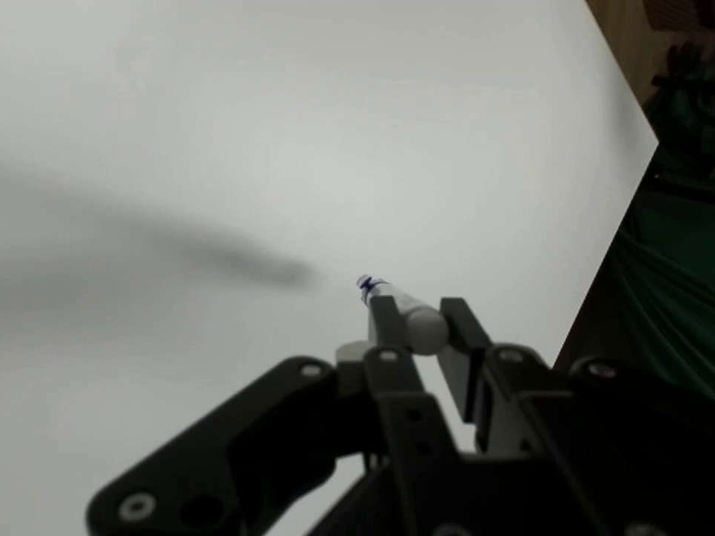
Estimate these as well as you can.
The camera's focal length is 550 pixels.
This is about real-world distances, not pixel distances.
Q1. how far apart point (517, 234) and point (641, 56)
A1. 2333 mm

Q2. Which has the larger depth value, point (263, 316) or point (264, 23)?
A2. point (263, 316)

Q3. Estimate the camera's range to point (8, 499).
A3. 228 mm

Q4. How much is the distance from point (264, 23) to point (31, 421)?
A4. 200 mm

Q5. Estimate the distance from the camera to point (31, 421).
A5. 225 mm

Q6. farther from camera: point (517, 234) or point (641, 56)?
A6. point (641, 56)

Q7. What distance separates point (182, 295) from the camera?
A7. 256 mm

